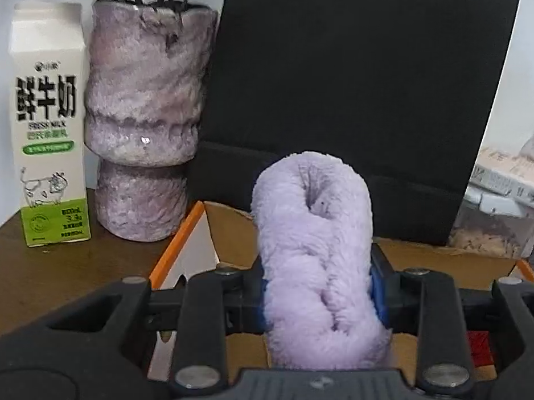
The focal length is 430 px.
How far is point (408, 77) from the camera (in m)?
0.364
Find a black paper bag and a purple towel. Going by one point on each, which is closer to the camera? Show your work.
Black paper bag: pixel (364, 55), depth ≈ 36.0 cm
Purple towel: pixel (298, 240), depth ≈ 12.2 cm
Compare the depths: 12.2 < 36.0
Closer to the camera: purple towel
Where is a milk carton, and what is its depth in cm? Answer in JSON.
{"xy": [48, 42], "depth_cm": 31.0}
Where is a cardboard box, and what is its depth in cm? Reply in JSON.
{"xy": [216, 232], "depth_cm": 39.6}
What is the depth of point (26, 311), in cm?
27.7
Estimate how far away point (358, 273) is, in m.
0.117
